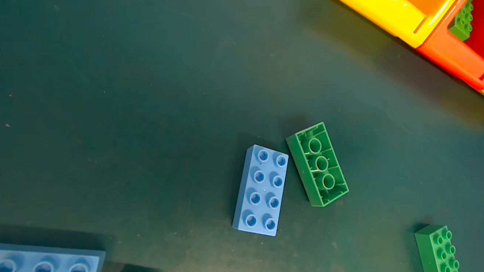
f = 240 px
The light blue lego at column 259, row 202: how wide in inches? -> 1.4 inches.
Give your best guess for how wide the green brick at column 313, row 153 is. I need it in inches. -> 1.5 inches.
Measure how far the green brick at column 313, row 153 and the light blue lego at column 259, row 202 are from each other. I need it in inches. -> 2.5 inches.
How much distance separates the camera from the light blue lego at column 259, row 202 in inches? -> 7.6 inches.
